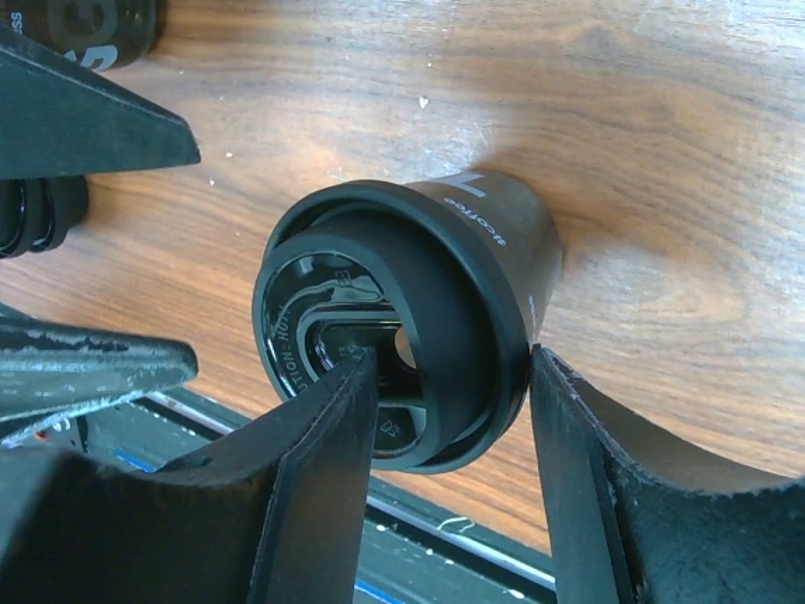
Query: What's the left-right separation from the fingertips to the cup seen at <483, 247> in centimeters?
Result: right: 0.7 cm
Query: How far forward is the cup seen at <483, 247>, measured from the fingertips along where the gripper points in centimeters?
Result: 1.4 cm
